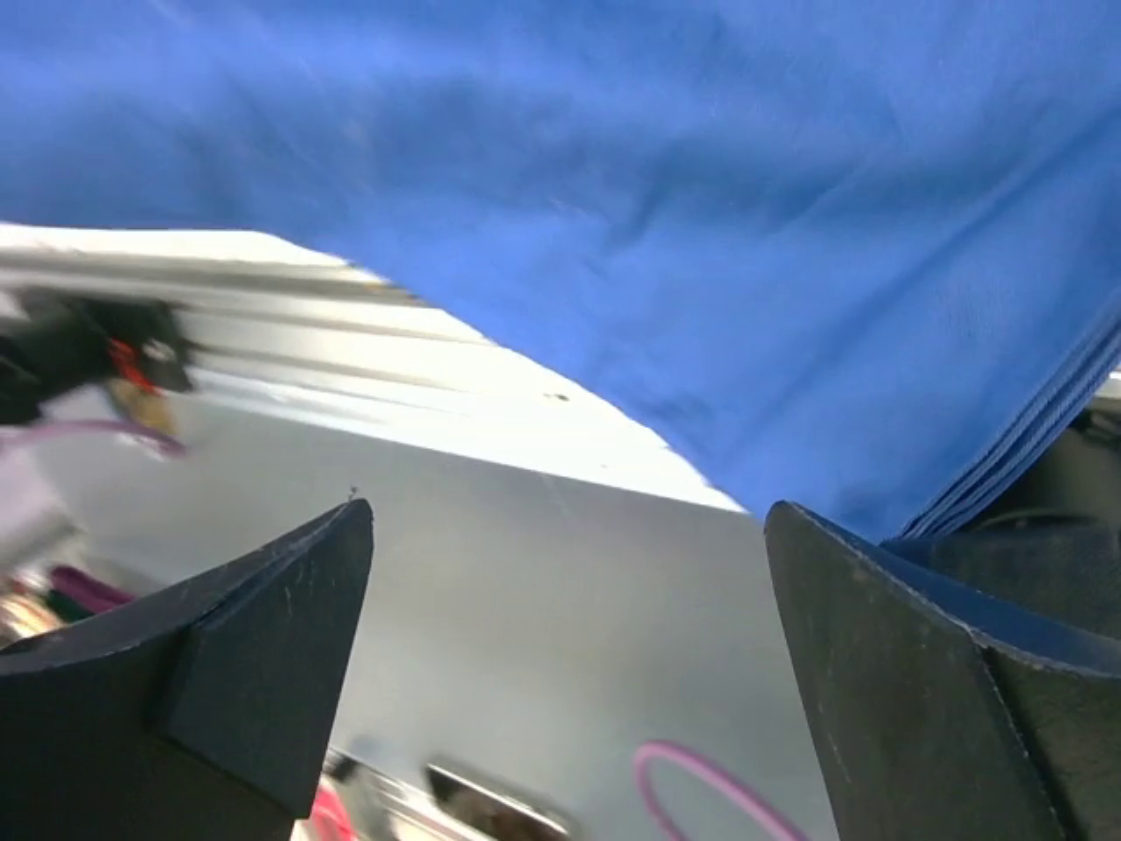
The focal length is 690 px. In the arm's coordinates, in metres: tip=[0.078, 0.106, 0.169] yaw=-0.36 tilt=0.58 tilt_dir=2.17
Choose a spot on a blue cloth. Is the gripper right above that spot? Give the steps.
Blue cloth: at (811, 232)
Spot straight below the gripper: (761, 292)
Offset right in the image ≈ 0.014 m
Offset up in the image ≈ 0.026 m
Image right, in the arm's axes = (cos(yaw), sin(yaw)) = (cos(-0.36), sin(-0.36)) = (0.936, -0.352)
Image up, in the arm's axes = (-sin(yaw), cos(yaw)) = (0.352, 0.936)
Move = offset right * image right + offset up * image up = 0.014 * (0.936, -0.352) + 0.026 * (0.352, 0.936) = (0.022, 0.019) m
Goal = tip + move = (0.078, 0.106) + (0.022, 0.019) = (0.100, 0.125) m
Length of the move = sqrt(0.022^2 + 0.019^2) = 0.029 m
Lined up (within 0.02 m)? 0.029 >= 0.02, so no
